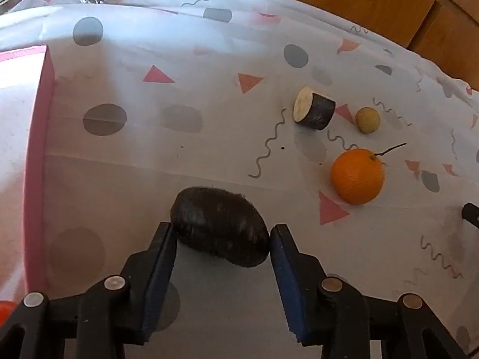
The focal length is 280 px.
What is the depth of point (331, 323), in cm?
6.2
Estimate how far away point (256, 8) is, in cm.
32.2
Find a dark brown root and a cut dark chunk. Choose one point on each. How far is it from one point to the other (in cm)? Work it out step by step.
Dark brown root: pixel (215, 222), depth: about 10.6 cm
Cut dark chunk: pixel (313, 112), depth: about 20.6 cm
Gap in the image plane: about 9.4 cm
Depth gap = 20.6 - 10.6 = 10.0 cm
Straight-line distance = sqrt(gap in the image plane^2 + depth gap^2) = sqrt(9.4^2 + 10.0^2) = 13.7 cm
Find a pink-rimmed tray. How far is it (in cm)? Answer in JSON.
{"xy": [36, 159], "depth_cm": 12.5}
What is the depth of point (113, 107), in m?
0.183
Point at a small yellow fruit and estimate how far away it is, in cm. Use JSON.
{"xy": [367, 120], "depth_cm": 23.4}
